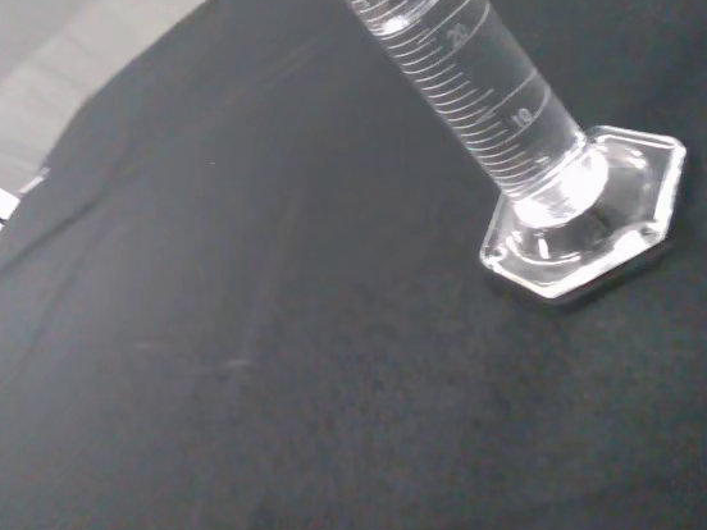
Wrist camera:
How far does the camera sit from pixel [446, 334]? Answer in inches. 9.3 in.
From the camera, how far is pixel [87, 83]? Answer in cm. I'd say 207.5 cm.
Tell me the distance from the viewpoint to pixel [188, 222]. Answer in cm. Pixel [188, 222] sits about 44.4 cm away.
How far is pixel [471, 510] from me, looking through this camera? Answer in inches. Depth: 7.5 in.
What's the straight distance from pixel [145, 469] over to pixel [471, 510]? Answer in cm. Roughly 15.8 cm in a straight line.
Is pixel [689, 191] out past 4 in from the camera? Yes.
